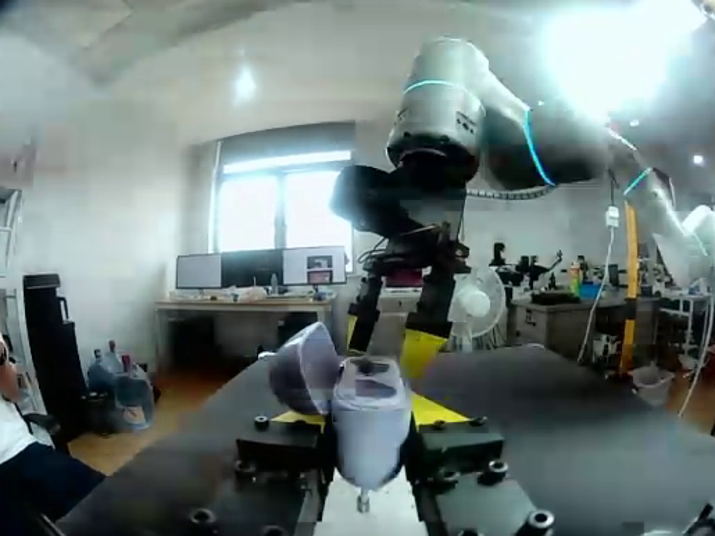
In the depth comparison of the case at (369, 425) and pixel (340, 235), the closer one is the case at (369, 425).
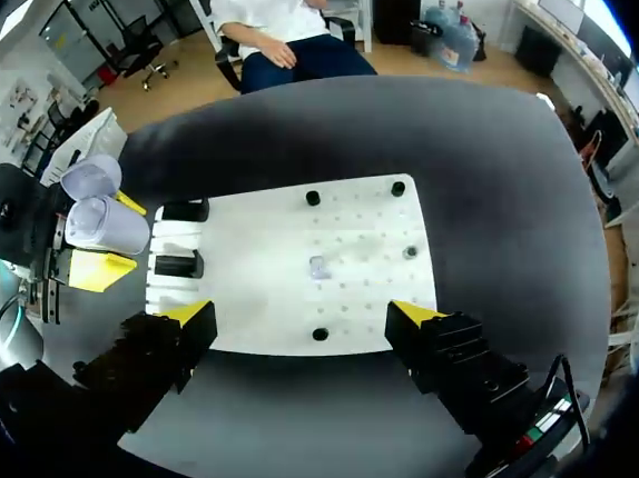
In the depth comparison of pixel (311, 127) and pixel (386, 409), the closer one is pixel (386, 409).
